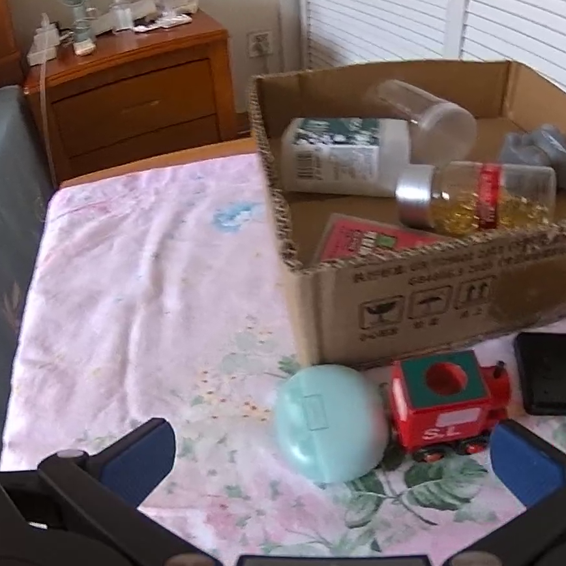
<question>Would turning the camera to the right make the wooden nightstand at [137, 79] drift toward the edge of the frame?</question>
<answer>yes</answer>
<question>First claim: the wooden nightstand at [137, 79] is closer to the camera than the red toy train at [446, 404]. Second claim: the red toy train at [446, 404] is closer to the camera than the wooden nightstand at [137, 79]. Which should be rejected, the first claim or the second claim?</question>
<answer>the first claim</answer>
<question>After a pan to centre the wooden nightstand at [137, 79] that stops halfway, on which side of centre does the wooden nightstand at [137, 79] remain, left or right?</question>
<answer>left</answer>
